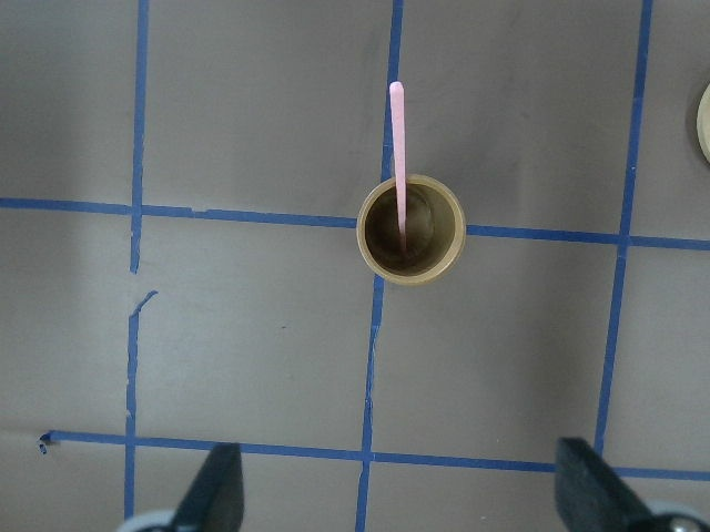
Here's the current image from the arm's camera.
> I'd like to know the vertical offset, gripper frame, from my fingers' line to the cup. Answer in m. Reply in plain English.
Around 0.055 metres up, I think.
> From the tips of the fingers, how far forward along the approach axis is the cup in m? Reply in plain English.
Estimated 0.346 metres.
